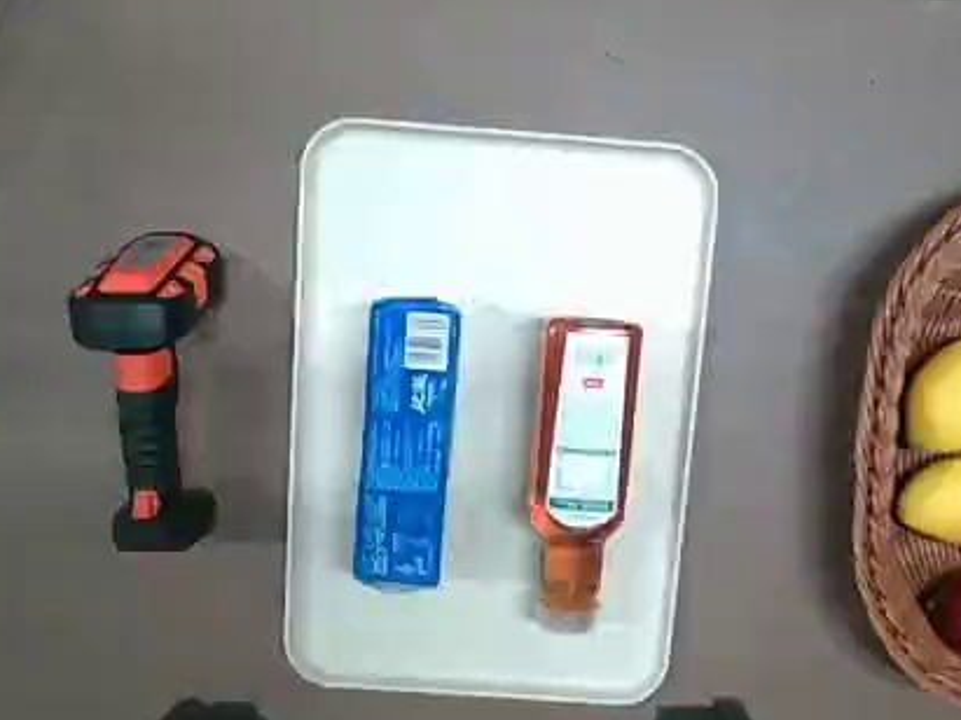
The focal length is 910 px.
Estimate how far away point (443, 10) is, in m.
0.559
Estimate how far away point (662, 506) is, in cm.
61.0
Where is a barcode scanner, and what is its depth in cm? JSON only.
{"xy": [150, 291], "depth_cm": 50.3}
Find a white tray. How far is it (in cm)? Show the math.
Location: (524, 230)
Endpoints: (472, 693), (512, 134)
Apparent size = sqrt((512 - 472)^2 + (693 - 134)^2) = 560 px
Physical size: about 37.6 cm
Distance from the camera = focal length * physical size / apparent size = 910 * 37.6 / 560 = 61.1 cm
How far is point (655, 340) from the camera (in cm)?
59.2
